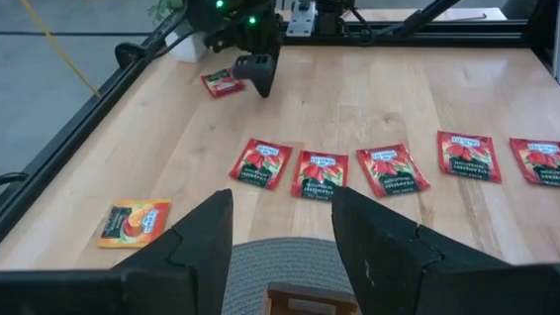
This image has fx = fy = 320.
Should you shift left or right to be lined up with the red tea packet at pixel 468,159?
right
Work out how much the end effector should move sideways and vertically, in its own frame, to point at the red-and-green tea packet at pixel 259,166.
right by 0.002 metres; down by 0.127 metres
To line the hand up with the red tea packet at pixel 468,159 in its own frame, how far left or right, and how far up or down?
right by 0.267 metres; down by 0.106 metres
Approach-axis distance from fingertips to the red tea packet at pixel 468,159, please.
0.276 metres
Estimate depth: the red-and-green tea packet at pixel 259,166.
0.435 metres
